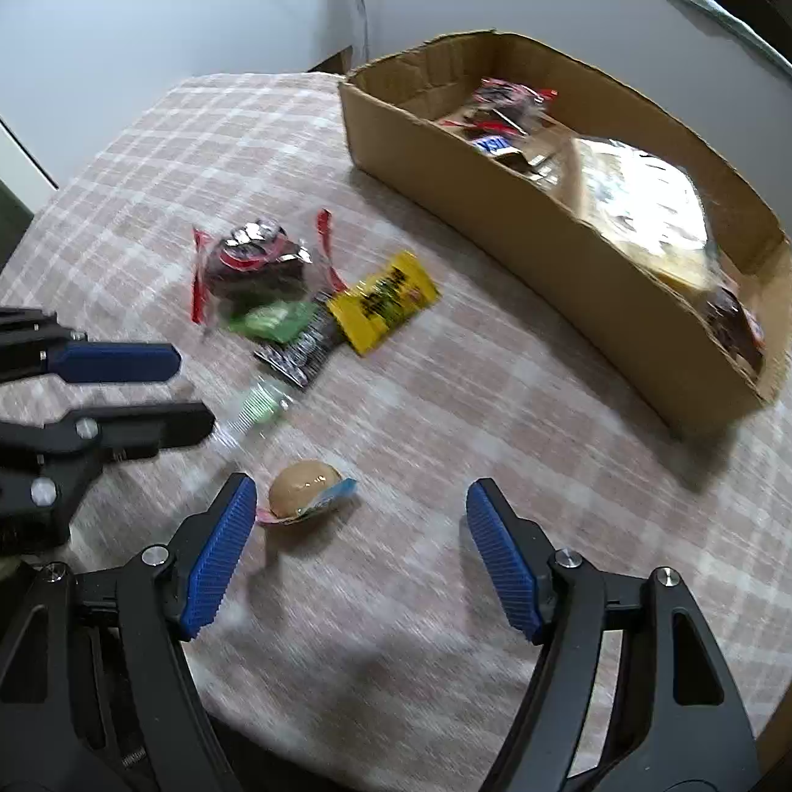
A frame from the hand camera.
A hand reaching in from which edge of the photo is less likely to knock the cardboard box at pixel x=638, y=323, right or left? Left.
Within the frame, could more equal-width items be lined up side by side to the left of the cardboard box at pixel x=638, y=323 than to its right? Yes.
